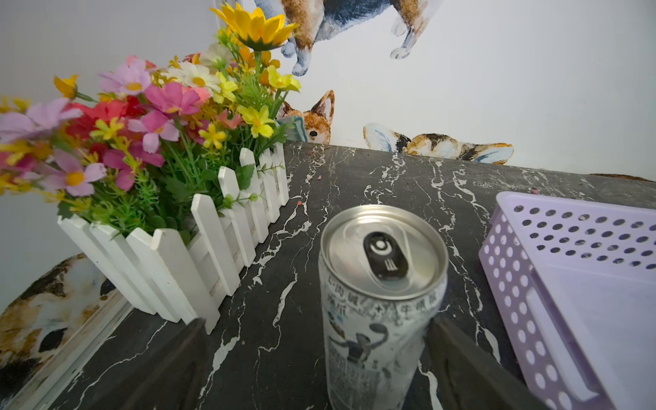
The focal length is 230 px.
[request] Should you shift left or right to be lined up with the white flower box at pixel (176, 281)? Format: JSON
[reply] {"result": "left"}
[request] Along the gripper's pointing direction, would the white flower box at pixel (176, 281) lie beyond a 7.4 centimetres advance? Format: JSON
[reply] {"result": false}
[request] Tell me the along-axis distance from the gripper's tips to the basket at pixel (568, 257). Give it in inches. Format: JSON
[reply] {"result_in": 5}
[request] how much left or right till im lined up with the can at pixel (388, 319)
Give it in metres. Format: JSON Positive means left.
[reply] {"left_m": -0.02}
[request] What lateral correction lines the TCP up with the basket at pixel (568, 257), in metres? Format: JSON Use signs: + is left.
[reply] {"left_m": -0.27}
